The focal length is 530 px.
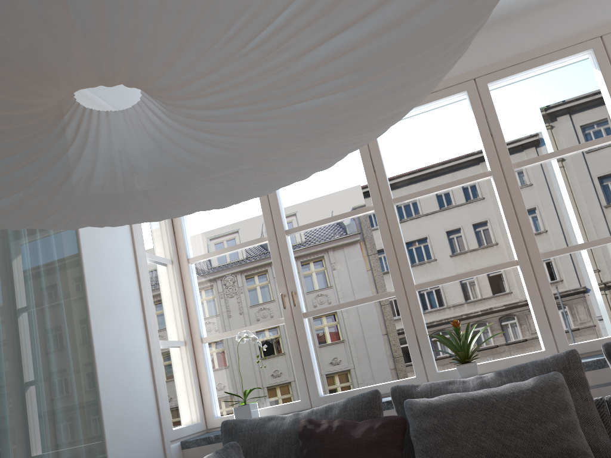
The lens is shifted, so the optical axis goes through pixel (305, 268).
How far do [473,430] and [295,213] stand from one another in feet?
201

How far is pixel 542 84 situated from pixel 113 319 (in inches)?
1025

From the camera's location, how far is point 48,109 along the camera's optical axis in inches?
32.4

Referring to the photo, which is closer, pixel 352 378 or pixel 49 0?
pixel 49 0

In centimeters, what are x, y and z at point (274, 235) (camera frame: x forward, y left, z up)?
(330, 20, 21)

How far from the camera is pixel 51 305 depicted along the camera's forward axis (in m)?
2.27

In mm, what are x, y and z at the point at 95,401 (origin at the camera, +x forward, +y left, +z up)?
(2383, 947, -598)

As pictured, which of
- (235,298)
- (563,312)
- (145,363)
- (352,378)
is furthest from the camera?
(235,298)

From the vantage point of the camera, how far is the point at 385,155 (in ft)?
93.3

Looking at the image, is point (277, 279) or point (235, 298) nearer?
point (277, 279)

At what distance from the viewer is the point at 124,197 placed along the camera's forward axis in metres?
1.12

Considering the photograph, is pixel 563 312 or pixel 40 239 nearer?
pixel 40 239

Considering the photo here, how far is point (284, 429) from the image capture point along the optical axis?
2462 millimetres

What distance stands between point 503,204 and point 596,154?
170 ft

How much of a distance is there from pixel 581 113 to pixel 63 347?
54.4 metres

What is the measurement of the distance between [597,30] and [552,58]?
265mm

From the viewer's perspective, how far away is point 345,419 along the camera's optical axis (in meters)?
2.35

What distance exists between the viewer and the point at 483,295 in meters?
54.9

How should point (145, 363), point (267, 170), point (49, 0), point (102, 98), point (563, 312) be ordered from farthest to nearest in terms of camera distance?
point (563, 312) → point (102, 98) → point (145, 363) → point (267, 170) → point (49, 0)

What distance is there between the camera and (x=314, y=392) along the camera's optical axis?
3.09 m

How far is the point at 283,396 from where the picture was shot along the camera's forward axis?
201 feet

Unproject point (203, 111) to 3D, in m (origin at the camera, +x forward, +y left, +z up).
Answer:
(0.88, 0.17, 0.26)

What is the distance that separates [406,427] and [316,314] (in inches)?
40.4
